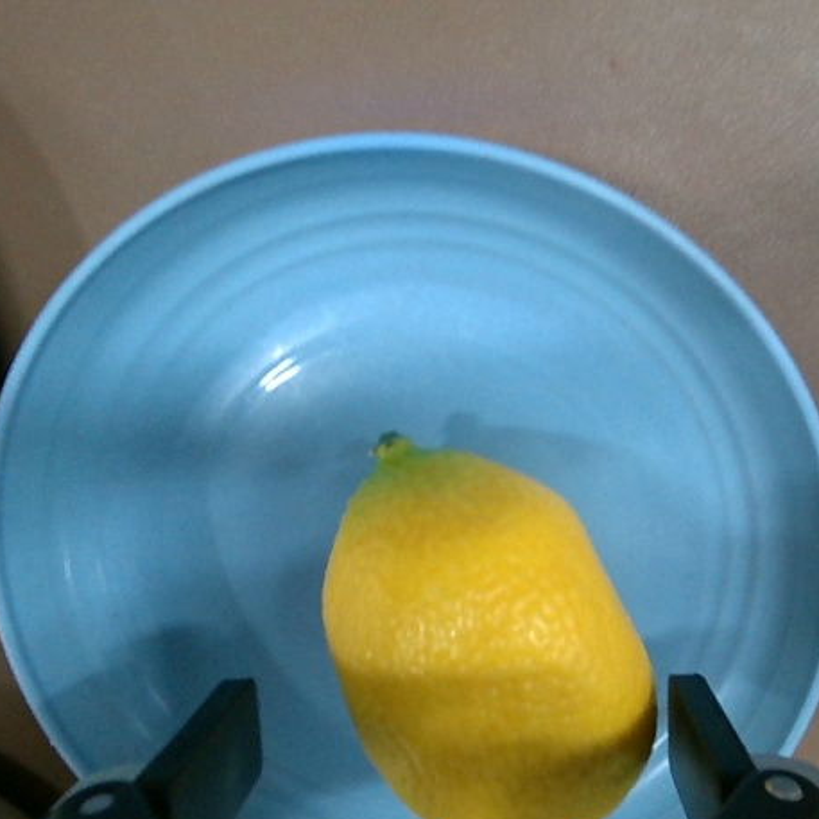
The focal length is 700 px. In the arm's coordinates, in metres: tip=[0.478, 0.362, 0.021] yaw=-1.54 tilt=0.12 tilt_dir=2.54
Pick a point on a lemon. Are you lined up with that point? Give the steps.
Lemon: pixel (490, 655)
Where the gripper would land: (465, 685)
Error right in the picture ≈ 0.010 m
Error up in the picture ≈ 0.031 m
Picture right, in the arm's axes = (cos(yaw), sin(yaw)) = (cos(-1.54), sin(-1.54)) = (0.031, -1.000)
Picture up, in the arm's axes = (-sin(yaw), cos(yaw)) = (1.000, 0.031)
Move = error right × picture right + error up × picture up = 0.010 × (0.031, -1.000) + 0.031 × (1.000, 0.031) = (0.031, -0.009) m
Goal = tip + move = (0.478, 0.362) + (0.031, -0.009) = (0.509, 0.353) m
Distance to move = √(0.031² + (-0.009)²) = 0.032 m
Lined up (within 0.02 m)? 0.032 ≥ 0.02, so no
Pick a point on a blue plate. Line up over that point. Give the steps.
Blue plate: pixel (337, 291)
Where the gripper would land: (465, 685)
Error right in the picture ≈ -0.029 m
Error up in the picture ≈ 0.092 m
Picture right, in the arm's axes = (cos(yaw), sin(yaw)) = (cos(-1.54), sin(-1.54)) = (0.031, -1.000)
Picture up, in the arm's axes = (-sin(yaw), cos(yaw)) = (1.000, 0.031)
Move = error right × picture right + error up × picture up = -0.029 × (0.031, -1.000) + 0.092 × (1.000, 0.031) = (0.091, 0.032) m
Goal = tip + move = (0.478, 0.362) + (0.091, 0.032) = (0.569, 0.394) m
Distance to move = √(0.091² + 0.032²) = 0.096 m
Lined up to begin with (within 0.02 m)? 0.096 ≥ 0.02, so no
